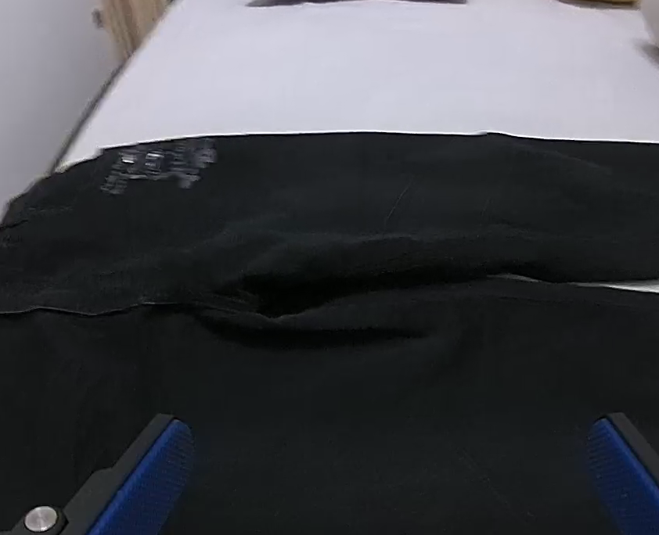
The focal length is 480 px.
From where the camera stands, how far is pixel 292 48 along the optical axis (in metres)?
0.640

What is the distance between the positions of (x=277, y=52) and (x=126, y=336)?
495 mm

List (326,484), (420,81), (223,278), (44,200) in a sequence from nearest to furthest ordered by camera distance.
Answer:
1. (326,484)
2. (223,278)
3. (44,200)
4. (420,81)

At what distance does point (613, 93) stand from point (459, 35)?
246 millimetres

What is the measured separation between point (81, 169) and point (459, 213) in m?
0.335

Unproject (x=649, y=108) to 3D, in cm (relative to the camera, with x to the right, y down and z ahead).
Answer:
(38.7, -20.1, 48.1)

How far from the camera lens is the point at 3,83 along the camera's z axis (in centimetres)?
128.9

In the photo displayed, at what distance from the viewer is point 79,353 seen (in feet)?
0.893

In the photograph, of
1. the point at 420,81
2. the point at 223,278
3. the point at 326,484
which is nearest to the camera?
the point at 326,484

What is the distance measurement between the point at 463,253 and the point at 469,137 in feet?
0.550

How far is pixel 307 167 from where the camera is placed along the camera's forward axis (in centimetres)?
39.6

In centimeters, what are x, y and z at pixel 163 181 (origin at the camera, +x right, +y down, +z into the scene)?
(-14.0, -7.1, 38.9)

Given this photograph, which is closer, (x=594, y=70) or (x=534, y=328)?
(x=534, y=328)

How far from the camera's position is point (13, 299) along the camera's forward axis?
0.307 m

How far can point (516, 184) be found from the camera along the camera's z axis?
363 mm

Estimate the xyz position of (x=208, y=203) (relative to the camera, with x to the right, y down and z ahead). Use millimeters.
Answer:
(-95, -49, 370)

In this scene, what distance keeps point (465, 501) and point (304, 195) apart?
0.813ft

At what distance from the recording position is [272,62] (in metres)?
0.609

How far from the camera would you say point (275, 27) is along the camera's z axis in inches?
28.20

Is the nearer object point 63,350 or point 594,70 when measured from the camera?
point 63,350

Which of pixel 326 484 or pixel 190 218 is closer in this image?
pixel 326 484

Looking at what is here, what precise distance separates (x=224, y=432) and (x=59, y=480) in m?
0.102

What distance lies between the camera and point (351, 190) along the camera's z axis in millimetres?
370
